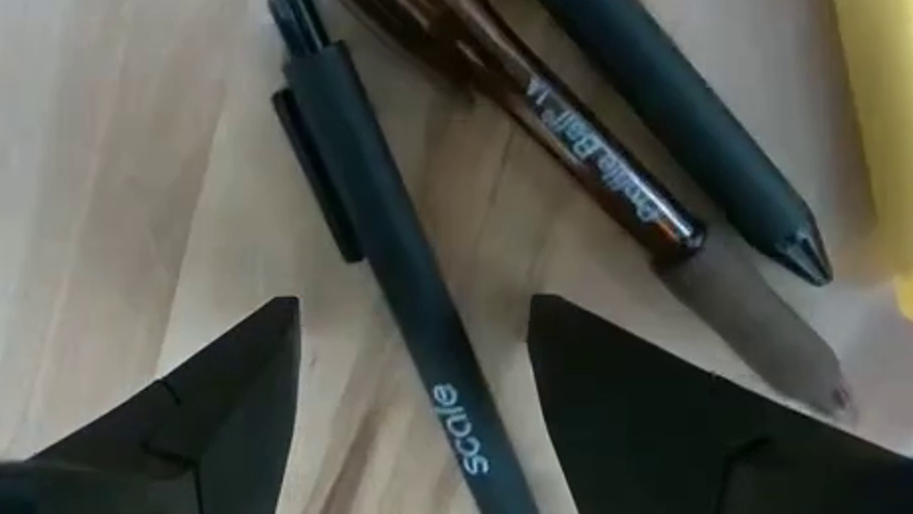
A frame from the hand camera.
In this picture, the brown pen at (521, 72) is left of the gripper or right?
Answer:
Pretty sure it's right.
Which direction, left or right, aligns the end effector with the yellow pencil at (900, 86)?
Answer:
Pretty sure it's right.
